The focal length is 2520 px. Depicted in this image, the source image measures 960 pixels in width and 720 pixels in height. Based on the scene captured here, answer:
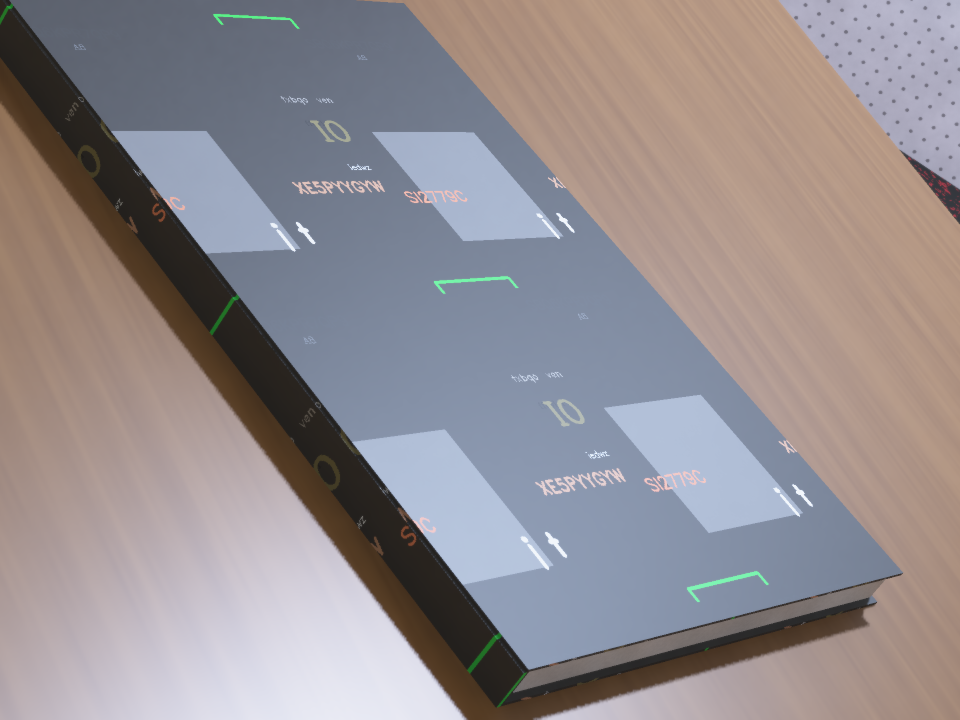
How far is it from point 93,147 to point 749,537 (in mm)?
196

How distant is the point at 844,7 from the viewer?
3570mm

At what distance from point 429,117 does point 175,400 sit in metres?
0.179

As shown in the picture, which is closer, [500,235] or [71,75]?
[71,75]

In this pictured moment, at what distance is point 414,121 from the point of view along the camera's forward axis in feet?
2.396

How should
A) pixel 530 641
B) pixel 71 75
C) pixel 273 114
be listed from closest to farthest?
pixel 530 641
pixel 71 75
pixel 273 114

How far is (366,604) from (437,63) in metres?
0.246

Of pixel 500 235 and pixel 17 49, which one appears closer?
pixel 17 49

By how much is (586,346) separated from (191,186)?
12.0 cm

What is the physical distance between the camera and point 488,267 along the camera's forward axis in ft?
2.260

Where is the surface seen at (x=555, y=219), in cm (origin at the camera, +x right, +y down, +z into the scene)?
(2.2, -4.1, 73.2)

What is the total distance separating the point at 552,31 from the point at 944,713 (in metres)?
0.302

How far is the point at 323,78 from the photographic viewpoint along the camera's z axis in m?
0.720

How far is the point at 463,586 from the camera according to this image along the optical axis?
1.874ft

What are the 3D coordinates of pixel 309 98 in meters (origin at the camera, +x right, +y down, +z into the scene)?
(-0.048, -0.073, 0.706)

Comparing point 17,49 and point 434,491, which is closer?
point 434,491

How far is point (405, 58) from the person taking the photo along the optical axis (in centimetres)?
75.8

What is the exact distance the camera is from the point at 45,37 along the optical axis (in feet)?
2.143

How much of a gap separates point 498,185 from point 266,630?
0.725 ft

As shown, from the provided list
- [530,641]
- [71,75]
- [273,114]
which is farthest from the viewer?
[273,114]

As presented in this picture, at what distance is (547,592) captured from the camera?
587mm

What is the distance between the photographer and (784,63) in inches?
37.94

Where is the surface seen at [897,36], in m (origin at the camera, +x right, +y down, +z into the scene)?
(0.591, -0.458, 3.576)
